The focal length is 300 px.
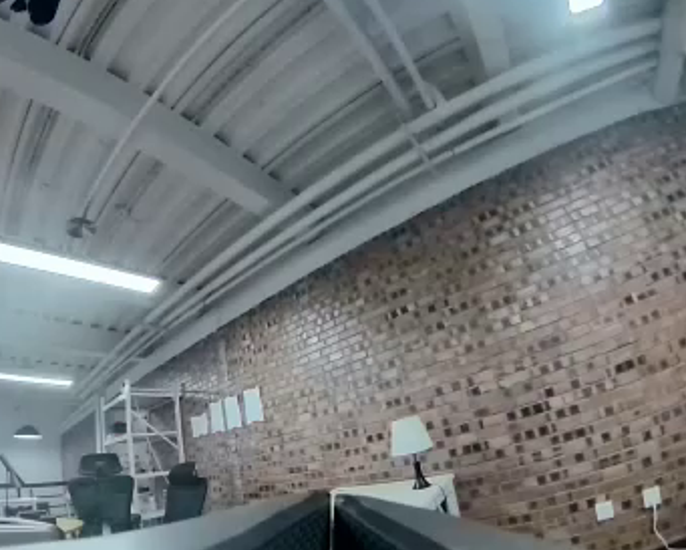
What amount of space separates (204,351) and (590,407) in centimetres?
313.2

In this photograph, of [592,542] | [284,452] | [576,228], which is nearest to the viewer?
[592,542]

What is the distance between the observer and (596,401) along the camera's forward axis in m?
1.103

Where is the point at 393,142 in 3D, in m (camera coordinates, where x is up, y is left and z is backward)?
(0.737, -0.272, -1.652)

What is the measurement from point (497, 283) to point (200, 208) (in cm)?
209.0

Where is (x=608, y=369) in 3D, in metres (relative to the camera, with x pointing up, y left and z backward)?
(-0.390, -1.275, -1.124)

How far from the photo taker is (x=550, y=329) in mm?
1344

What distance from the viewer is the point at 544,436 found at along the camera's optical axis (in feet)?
3.864

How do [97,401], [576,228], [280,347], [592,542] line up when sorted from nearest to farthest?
[592,542]
[576,228]
[280,347]
[97,401]

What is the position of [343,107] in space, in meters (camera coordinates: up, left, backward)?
(1.033, 0.000, -1.823)

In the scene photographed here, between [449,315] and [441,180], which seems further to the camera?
[441,180]

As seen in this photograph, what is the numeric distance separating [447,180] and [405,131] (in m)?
0.496

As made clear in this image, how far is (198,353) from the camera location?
9.477ft

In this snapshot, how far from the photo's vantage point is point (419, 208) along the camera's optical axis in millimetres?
1981

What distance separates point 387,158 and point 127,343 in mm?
3307

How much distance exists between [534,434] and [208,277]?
8.583 ft

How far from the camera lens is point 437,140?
165.6 centimetres

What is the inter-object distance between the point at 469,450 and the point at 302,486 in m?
1.193

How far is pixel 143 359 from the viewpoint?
3.534 m

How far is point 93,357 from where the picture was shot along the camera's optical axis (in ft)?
11.371

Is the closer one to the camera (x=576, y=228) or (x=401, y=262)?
(x=576, y=228)

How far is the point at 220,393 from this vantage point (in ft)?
8.246
